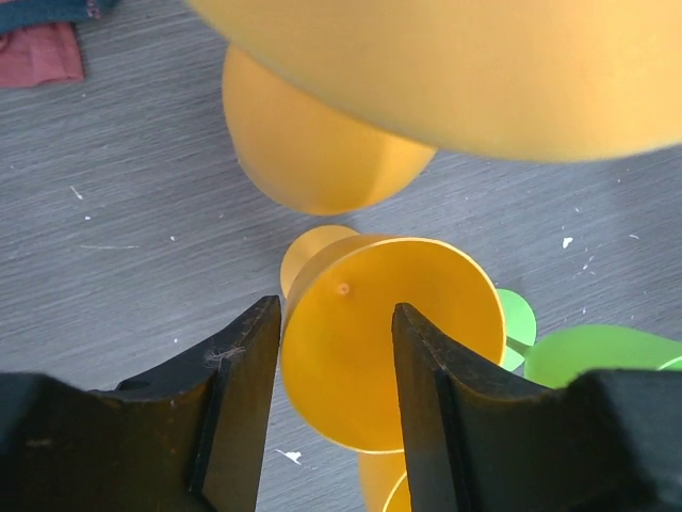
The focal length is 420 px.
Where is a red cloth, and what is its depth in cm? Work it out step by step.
Pixel: (41, 53)
Edges: (35, 26), (42, 82)
Apparent size = sqrt((42 - 35)^2 + (82 - 26)^2) = 56 px
Actual size ≈ 3.2 cm
Depth = focal length * actual size / apparent size = 420 * 3.2 / 56 = 24.0 cm
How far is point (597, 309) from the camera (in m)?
0.354
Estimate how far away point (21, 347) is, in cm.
27.9
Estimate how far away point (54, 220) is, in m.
0.273
